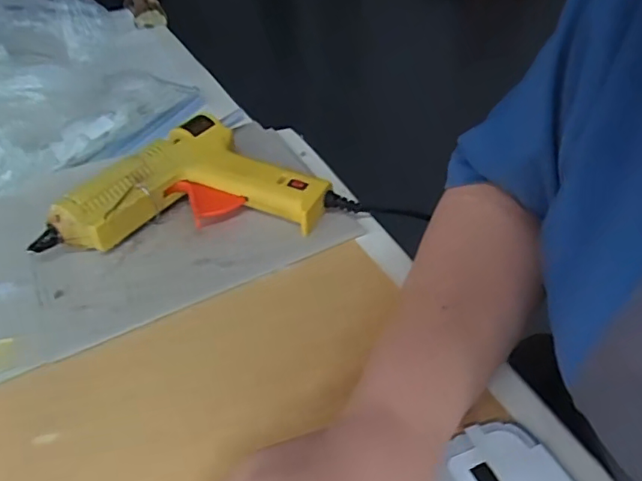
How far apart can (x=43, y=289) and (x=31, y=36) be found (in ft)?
1.191

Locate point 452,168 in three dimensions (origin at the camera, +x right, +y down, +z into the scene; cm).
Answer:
(9.2, -5.1, 38.0)

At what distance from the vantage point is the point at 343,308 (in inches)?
14.10

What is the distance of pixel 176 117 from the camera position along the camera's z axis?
679 millimetres

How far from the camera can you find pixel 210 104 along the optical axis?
711 mm

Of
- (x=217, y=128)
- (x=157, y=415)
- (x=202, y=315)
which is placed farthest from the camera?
(x=217, y=128)

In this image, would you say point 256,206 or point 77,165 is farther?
point 77,165

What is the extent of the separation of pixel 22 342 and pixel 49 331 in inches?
0.64

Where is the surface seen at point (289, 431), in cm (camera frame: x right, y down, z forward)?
(-1.7, 10.5, 30.0)

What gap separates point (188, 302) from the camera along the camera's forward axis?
0.369 m

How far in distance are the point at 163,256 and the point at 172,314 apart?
5.5 cm

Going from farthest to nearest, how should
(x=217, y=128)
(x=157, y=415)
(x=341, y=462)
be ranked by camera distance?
(x=217, y=128), (x=157, y=415), (x=341, y=462)

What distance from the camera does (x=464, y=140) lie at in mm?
377

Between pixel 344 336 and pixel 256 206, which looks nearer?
pixel 344 336

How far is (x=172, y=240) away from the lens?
411 mm

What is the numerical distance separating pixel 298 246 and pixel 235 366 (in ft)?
0.347

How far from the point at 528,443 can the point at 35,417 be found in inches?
10.83

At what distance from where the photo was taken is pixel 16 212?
44.2cm

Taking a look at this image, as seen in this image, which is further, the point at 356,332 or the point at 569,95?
the point at 356,332

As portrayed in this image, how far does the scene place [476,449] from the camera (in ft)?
0.944

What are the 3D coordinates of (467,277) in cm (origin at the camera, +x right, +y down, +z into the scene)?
(8.4, 2.1, 31.2)

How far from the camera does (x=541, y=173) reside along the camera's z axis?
11.44 inches

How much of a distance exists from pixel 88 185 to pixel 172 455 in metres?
0.204
